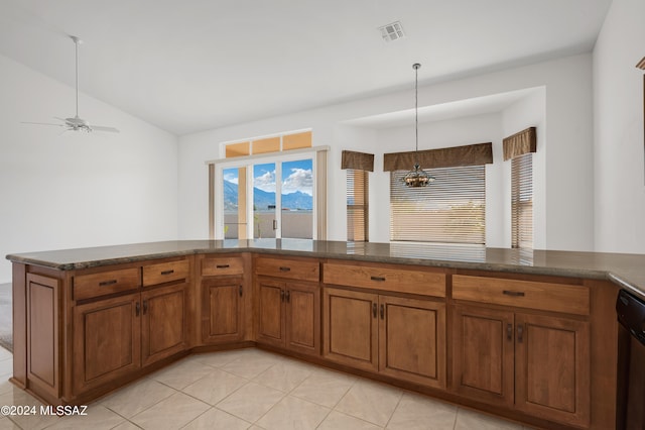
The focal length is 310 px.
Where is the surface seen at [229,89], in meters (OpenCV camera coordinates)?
(-1.49, -2.01, 5.00)

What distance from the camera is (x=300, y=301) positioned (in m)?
2.39

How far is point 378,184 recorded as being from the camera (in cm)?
570

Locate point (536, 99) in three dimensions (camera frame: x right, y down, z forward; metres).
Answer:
(2.71, -1.46, 3.95)

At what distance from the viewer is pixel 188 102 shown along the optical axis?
219 inches

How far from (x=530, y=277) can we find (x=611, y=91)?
8.27 ft

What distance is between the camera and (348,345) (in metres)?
2.20

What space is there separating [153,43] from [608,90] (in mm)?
5153

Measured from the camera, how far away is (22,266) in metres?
2.01

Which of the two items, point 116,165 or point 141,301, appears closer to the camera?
point 141,301

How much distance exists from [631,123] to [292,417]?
3.27 metres

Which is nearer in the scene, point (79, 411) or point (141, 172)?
point (79, 411)

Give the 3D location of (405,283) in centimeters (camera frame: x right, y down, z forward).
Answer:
(52, 43, 197)

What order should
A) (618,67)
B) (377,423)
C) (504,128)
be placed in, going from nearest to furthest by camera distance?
(377,423) < (618,67) < (504,128)

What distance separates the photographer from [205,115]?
237 inches

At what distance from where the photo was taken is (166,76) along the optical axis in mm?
4812

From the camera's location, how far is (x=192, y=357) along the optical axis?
2.55m

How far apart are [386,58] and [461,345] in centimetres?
340

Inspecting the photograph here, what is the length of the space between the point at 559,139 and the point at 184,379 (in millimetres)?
4524

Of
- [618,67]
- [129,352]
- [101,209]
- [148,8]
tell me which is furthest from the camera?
[101,209]

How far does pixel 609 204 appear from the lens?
3.05m

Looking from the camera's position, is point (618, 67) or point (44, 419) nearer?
point (44, 419)

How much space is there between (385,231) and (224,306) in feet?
12.1
